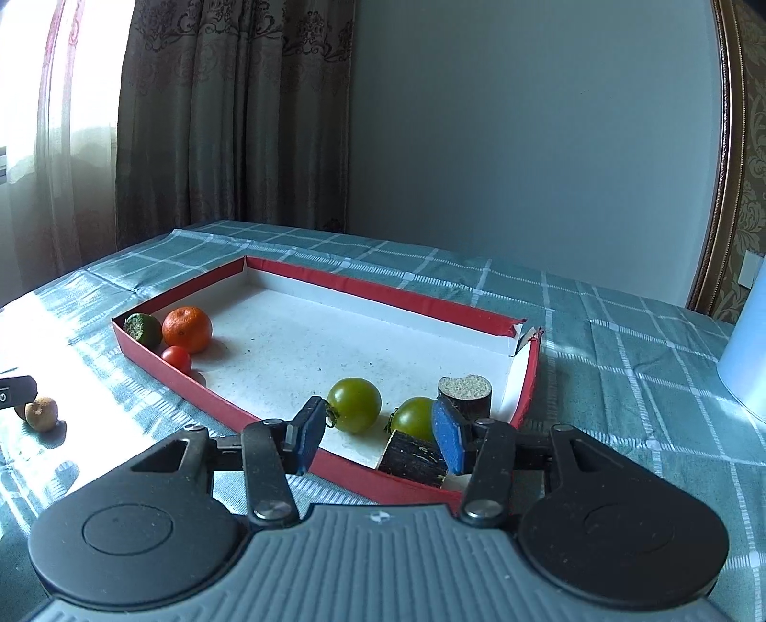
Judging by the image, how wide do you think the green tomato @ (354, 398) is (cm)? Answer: 2.9 centimeters
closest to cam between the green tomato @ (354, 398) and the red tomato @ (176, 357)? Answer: The green tomato
